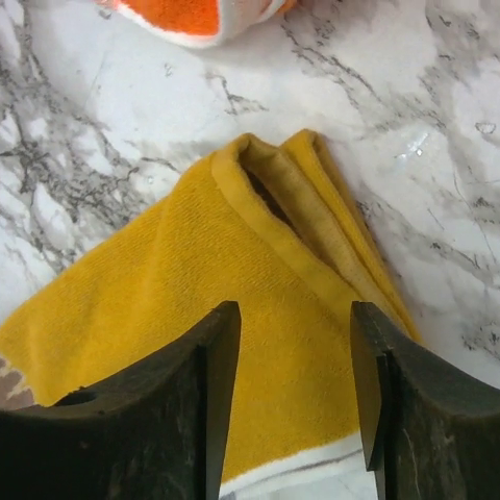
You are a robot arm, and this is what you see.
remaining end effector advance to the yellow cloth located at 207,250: 32mm
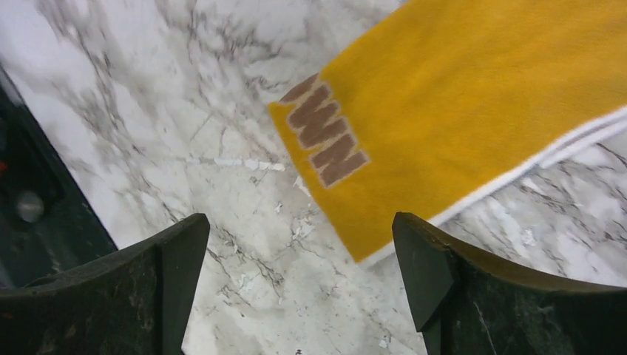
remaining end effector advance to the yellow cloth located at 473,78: 98mm
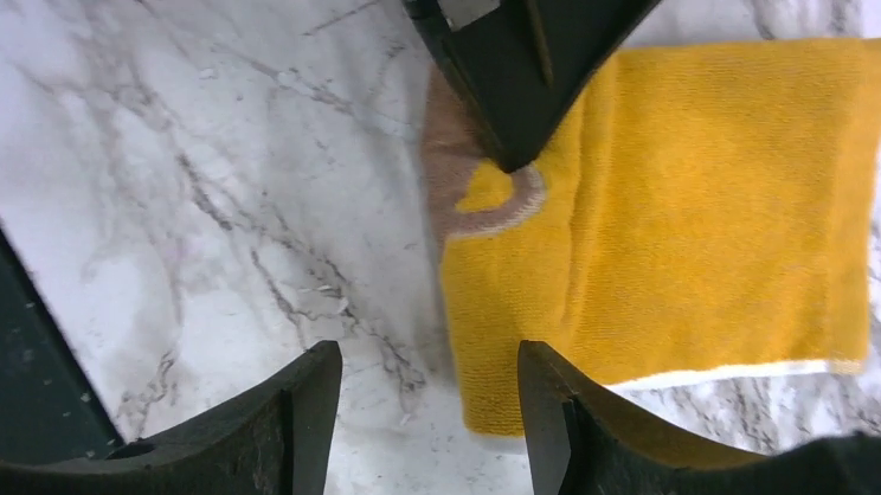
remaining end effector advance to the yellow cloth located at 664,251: 53mm
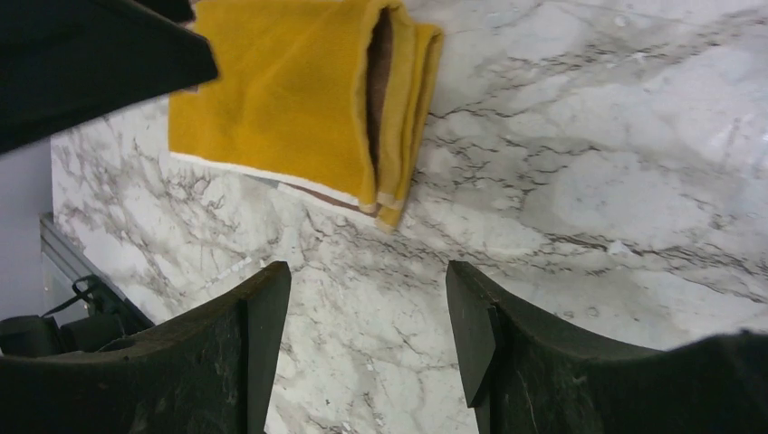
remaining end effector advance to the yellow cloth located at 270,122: 164mm
